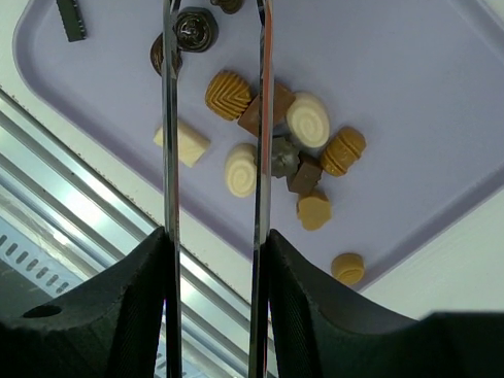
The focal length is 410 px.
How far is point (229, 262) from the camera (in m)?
0.332
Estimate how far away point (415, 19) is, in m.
0.237
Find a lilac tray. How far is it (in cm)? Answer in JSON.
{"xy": [411, 63], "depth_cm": 24.8}
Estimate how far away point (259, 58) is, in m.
0.256
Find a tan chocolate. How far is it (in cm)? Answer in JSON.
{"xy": [344, 149], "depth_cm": 26.2}
